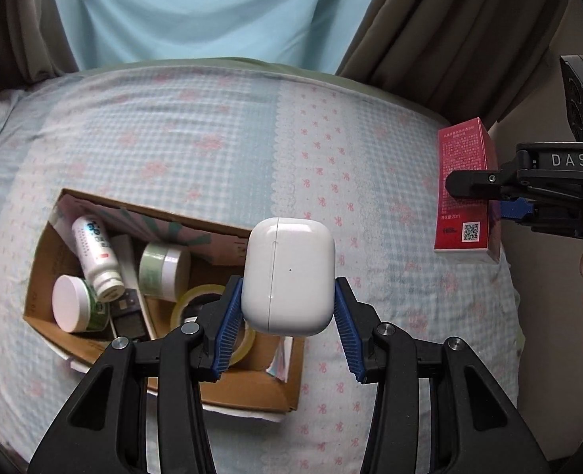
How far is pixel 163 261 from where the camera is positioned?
23.6cm

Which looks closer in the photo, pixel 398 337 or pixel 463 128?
pixel 398 337

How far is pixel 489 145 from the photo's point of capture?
0.137m

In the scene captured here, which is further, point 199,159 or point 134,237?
point 199,159

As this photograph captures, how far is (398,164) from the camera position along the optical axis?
461 mm

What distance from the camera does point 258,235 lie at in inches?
4.61

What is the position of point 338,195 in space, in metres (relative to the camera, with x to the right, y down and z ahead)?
(0.078, -0.068, 0.396)

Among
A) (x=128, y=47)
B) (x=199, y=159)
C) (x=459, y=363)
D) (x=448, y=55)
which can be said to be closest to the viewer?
(x=459, y=363)

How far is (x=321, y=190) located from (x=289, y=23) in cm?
65.7

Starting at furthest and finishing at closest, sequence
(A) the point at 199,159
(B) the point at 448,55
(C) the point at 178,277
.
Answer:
(B) the point at 448,55 > (A) the point at 199,159 > (C) the point at 178,277

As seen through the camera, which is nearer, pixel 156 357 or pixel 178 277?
pixel 156 357

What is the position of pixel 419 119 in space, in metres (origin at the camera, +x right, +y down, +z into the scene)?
(0.357, -0.319, 0.550)

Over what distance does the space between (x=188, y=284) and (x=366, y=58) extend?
721 mm

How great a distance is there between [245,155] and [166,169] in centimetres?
13.7

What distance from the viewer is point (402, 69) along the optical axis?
1.797 feet

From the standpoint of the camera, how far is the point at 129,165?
1.115 ft

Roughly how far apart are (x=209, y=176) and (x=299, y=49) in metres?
0.667

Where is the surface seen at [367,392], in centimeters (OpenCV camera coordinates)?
(10.7, 22.1, 28.2)

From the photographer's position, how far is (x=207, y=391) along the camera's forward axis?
18.1cm

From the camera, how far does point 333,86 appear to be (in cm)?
51.2

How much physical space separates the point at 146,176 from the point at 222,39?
0.640 meters

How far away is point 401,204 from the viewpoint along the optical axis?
0.417 metres

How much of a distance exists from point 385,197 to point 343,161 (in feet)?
0.337
